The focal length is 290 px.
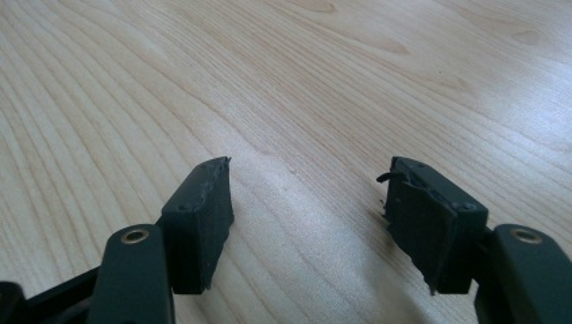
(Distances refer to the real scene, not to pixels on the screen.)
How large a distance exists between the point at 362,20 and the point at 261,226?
0.430 ft

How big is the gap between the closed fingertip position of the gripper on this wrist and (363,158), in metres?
0.026

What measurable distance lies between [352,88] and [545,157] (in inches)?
3.33

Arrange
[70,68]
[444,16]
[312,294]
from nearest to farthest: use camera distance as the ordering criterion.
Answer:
[312,294], [70,68], [444,16]

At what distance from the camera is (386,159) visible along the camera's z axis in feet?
0.393

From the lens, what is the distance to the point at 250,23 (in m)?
0.166

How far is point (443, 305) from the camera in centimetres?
9.2

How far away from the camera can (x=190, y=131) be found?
0.419 feet

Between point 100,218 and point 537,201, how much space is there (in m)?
0.164

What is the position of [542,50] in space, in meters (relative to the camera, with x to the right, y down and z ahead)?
(0.135, -0.058, 0.153)

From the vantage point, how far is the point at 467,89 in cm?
13.9

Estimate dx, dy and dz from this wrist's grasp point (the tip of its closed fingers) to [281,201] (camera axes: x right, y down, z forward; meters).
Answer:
(-0.010, 0.009, -0.001)

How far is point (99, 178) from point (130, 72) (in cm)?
6.0

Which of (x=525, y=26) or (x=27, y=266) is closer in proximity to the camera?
(x=27, y=266)

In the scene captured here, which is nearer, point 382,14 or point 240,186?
point 240,186

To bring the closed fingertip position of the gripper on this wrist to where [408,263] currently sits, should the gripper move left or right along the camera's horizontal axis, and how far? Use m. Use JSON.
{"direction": "right", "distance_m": 0.033}

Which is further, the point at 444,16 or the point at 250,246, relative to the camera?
the point at 444,16

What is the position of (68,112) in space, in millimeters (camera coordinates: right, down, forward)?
(-100, -23, 134)

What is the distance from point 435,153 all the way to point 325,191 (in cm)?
5.0

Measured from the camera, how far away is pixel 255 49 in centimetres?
15.5

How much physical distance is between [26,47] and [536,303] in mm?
227

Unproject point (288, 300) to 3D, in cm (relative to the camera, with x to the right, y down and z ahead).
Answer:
(0.1, 4.4, 9.4)

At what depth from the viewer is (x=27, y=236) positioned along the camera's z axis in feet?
0.344

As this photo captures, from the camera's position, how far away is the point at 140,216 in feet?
0.355

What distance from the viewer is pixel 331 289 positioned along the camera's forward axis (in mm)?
95

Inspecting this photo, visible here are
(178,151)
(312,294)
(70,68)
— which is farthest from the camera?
(70,68)

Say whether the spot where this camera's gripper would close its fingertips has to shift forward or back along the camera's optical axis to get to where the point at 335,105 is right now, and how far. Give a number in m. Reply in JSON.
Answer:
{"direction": "forward", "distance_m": 0.022}
